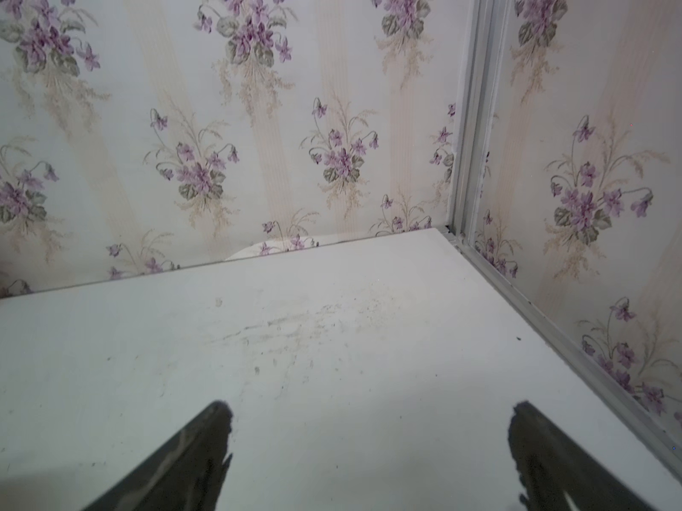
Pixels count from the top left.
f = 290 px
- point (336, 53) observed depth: 41 cm
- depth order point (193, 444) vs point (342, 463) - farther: point (342, 463)
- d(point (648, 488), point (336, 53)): 52 cm
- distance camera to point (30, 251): 46 cm
